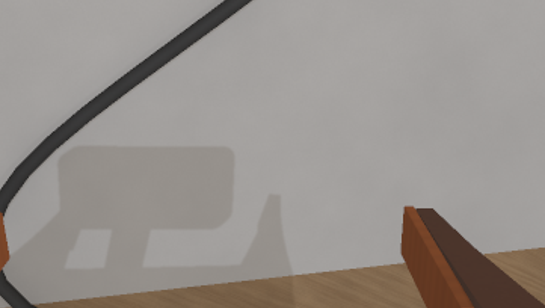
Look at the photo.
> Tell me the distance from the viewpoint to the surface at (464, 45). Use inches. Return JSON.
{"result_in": 9.0}
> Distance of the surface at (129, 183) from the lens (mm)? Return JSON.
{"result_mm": 239}
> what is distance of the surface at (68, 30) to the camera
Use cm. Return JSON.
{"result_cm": 21.0}
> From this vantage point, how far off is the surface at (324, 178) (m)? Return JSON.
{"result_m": 0.248}
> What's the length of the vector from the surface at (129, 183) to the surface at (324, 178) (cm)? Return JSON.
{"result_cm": 8.6}
